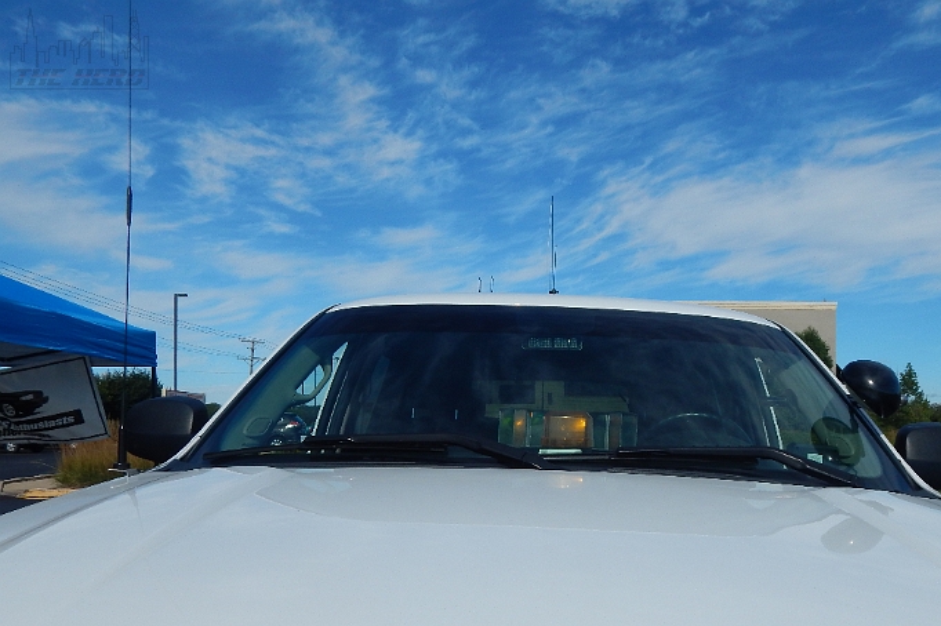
Question: wondering how long the windshield wiper @ <385, 448> is
A: 1.3 m
B: 0.7 m
Answer: B: 0.7 m

